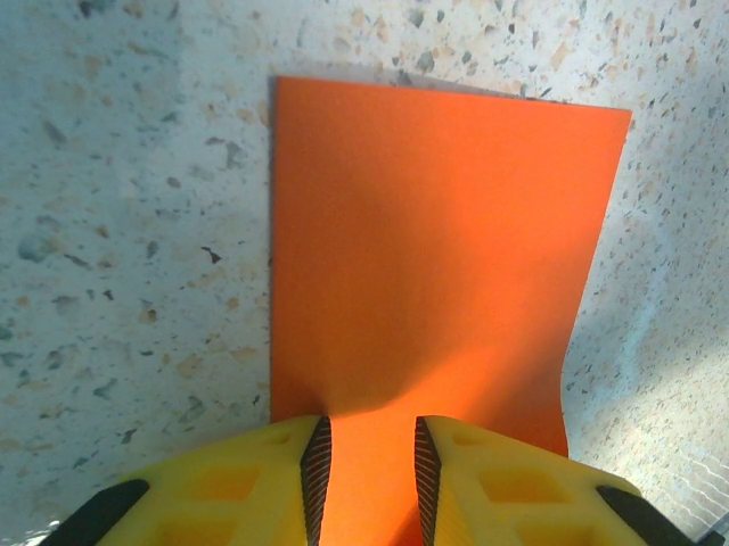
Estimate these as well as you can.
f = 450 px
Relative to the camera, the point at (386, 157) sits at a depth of 7.7 centimetres.
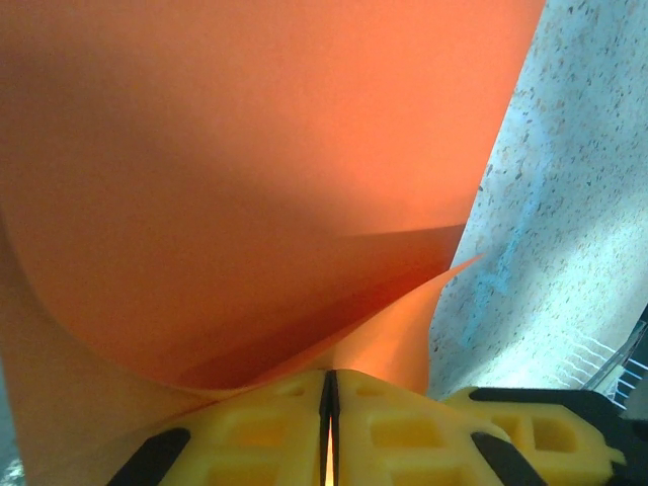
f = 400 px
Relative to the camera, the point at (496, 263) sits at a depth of 13.1 centimetres.
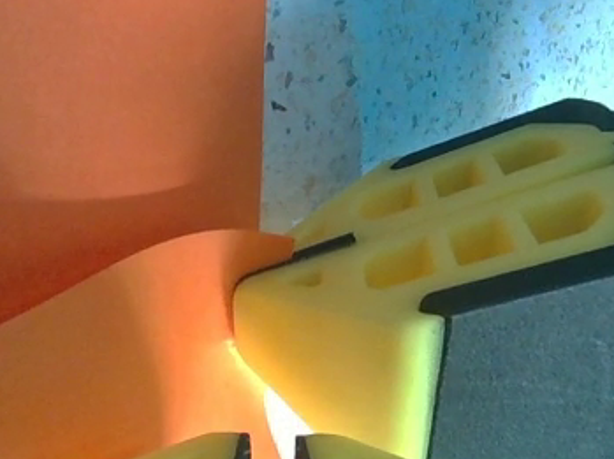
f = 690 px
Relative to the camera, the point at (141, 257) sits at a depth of 9.8 centimetres.
